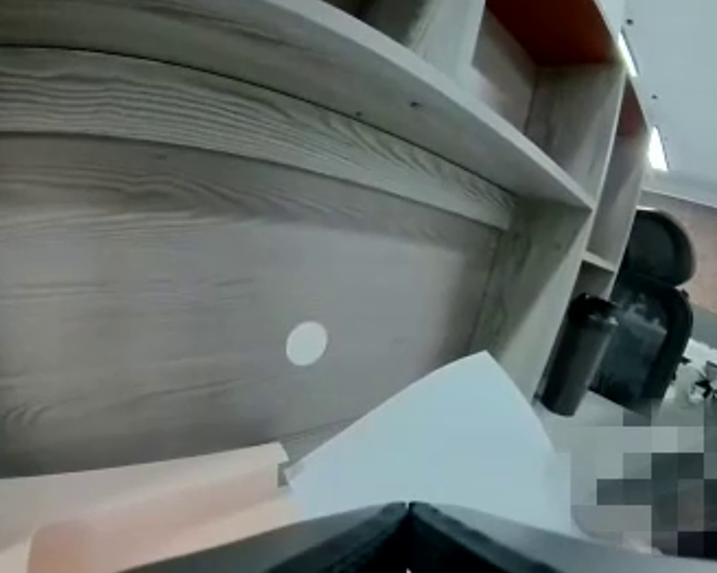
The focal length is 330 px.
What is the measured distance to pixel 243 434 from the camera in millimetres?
318

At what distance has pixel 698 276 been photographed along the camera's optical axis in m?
3.206

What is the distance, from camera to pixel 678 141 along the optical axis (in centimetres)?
267.5

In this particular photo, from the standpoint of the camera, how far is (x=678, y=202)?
11.330 feet

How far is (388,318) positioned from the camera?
396 mm

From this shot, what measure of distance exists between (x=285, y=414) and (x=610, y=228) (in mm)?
665

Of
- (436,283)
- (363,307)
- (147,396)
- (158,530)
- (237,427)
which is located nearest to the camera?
(158,530)

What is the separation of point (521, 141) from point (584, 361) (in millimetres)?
418

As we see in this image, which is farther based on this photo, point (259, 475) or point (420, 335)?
point (420, 335)

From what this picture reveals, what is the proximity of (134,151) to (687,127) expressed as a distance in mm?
4427

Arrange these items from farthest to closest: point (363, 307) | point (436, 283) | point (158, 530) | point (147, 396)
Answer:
point (436, 283), point (363, 307), point (147, 396), point (158, 530)

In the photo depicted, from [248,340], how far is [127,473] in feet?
0.487

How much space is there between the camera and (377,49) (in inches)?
6.00

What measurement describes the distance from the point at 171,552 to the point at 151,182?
0.271m

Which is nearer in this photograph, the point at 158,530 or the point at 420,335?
the point at 158,530

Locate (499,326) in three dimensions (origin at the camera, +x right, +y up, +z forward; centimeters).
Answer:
(21.6, -5.9, 47.5)

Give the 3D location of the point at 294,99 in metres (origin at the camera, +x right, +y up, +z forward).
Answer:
(-0.051, 0.144, 0.247)

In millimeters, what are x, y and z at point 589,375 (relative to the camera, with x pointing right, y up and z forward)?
(397, -143, 470)

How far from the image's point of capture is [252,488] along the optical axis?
0.767ft

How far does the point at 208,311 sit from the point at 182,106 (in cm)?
15.7

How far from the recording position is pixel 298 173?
28.3 centimetres

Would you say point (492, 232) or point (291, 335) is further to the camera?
point (492, 232)

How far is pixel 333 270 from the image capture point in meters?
0.334
